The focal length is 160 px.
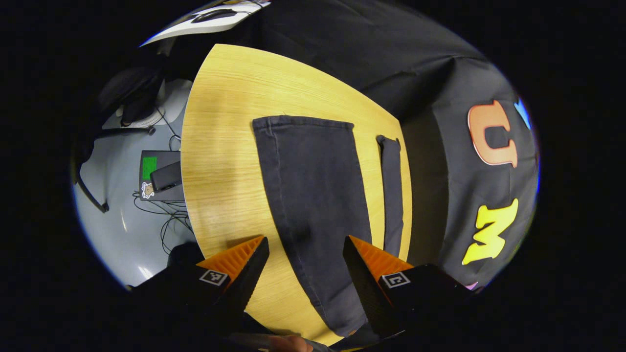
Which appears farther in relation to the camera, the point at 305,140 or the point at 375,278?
the point at 305,140

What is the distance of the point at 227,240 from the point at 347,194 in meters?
0.188

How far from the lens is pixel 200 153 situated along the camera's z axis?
0.372 ft

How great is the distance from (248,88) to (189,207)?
16.1 cm

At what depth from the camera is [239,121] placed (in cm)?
14.1

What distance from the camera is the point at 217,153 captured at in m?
0.125

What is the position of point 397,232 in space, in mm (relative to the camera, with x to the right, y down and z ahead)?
(258, 189, 394)

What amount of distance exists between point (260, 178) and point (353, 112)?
25.8cm

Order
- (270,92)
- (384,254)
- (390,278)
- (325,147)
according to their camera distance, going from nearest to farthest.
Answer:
(390,278)
(384,254)
(270,92)
(325,147)

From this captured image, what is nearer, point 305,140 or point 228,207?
point 228,207

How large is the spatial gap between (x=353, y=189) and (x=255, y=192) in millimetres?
168

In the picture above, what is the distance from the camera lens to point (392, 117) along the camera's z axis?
53.9 centimetres

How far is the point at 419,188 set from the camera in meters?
0.553

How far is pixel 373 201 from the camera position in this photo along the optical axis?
30.9cm

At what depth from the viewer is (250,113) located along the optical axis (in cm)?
14.9

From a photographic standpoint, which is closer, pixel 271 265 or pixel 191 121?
pixel 191 121

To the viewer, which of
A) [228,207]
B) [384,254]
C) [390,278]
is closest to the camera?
[390,278]

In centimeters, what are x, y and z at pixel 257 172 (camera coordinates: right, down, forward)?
(-5.6, -0.6, 15.2)

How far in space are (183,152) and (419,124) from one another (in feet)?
2.367

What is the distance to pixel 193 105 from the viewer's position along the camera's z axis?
10.4 cm

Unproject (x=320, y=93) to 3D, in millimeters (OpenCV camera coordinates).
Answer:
(14, -166, 233)

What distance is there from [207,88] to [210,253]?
192 millimetres

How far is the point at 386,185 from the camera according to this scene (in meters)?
0.355
